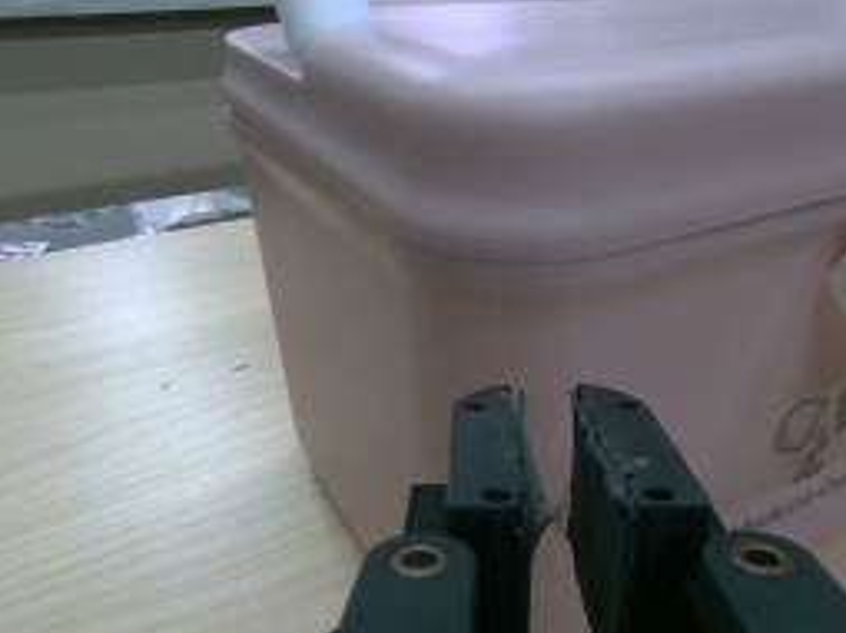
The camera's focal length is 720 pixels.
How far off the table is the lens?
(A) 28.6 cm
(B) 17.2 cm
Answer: (B) 17.2 cm
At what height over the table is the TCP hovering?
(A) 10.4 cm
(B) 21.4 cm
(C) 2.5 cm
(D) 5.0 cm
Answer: (A) 10.4 cm
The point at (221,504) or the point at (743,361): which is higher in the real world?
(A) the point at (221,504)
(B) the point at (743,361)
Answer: (B) the point at (743,361)
